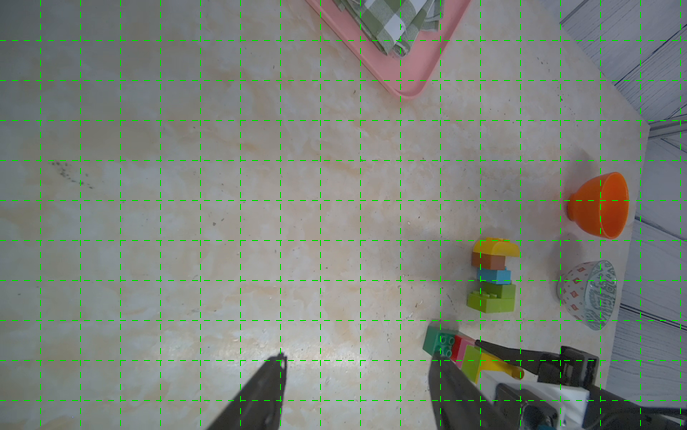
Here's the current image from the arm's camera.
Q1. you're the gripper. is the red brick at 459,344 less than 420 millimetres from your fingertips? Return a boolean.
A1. True

